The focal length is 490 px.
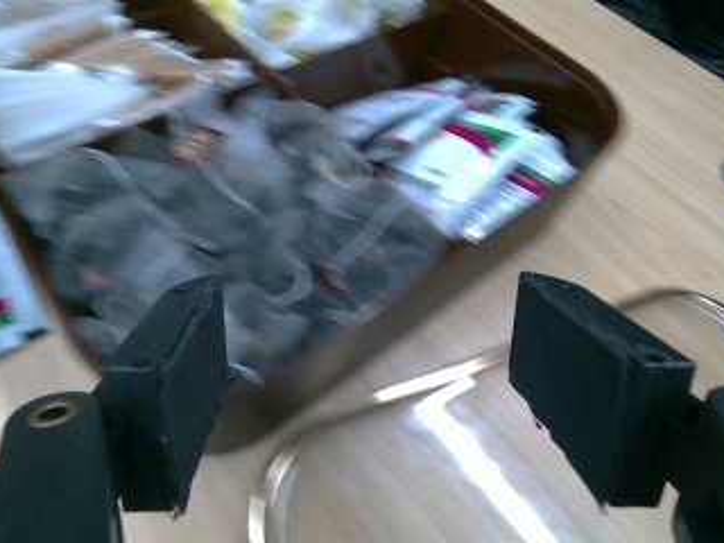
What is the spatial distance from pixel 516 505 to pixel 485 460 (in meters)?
0.019

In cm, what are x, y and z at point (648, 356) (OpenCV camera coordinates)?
(4.0, 1.2, 7.2)

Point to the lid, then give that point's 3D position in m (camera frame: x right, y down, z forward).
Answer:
(483,464), at (0.047, 0.076, 0.197)

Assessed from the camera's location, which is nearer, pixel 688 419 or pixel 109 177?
pixel 688 419

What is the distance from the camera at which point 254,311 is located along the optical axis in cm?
15.5

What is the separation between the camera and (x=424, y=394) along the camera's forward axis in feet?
0.686

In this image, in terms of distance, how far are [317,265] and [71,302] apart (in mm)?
83

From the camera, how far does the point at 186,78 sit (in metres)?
0.212

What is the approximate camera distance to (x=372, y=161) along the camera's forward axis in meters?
0.213

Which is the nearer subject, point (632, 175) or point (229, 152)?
point (229, 152)

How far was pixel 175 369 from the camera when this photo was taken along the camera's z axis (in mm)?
67

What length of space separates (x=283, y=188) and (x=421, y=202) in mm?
61

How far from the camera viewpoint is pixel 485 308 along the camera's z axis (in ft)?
0.781

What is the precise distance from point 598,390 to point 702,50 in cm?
208.4

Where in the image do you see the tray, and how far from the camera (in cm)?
(571, 102), 25.7 cm

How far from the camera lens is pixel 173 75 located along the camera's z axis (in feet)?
0.694

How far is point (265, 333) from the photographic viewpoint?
0.149 m

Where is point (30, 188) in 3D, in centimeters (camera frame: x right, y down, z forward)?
(-11.7, -2.9, 16.5)

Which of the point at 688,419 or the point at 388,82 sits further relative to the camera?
the point at 388,82
